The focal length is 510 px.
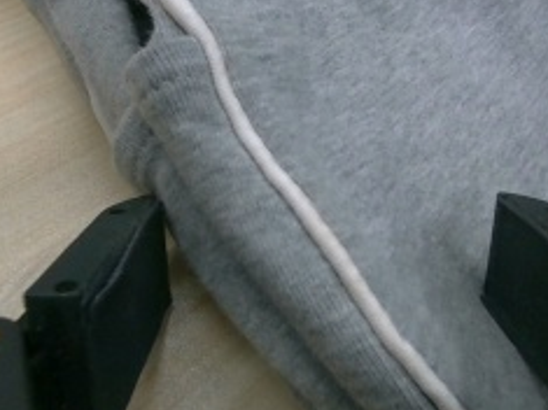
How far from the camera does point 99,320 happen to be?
0.067 metres

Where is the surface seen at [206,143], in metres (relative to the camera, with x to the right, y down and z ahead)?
(-0.011, -0.010, 0.085)

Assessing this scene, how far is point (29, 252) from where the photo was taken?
0.354 feet

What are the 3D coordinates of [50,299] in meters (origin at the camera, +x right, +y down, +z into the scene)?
(-0.028, 0.012, 0.064)

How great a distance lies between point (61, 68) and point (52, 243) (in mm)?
51

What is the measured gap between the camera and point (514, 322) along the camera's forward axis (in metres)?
0.088

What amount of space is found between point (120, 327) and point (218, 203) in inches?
0.96

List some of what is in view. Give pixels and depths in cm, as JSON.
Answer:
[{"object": "grey shorts", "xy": [402, 110], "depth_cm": 12.3}]

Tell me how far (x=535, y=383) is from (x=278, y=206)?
55mm

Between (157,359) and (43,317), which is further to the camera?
(157,359)

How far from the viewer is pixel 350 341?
0.078 meters

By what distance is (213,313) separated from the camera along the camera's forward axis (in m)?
0.097

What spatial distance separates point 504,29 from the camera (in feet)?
0.520

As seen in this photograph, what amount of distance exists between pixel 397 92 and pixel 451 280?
0.174 feet

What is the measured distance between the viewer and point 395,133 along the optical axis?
0.383 feet

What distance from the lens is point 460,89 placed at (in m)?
0.136

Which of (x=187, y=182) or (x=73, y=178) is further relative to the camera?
(x=73, y=178)
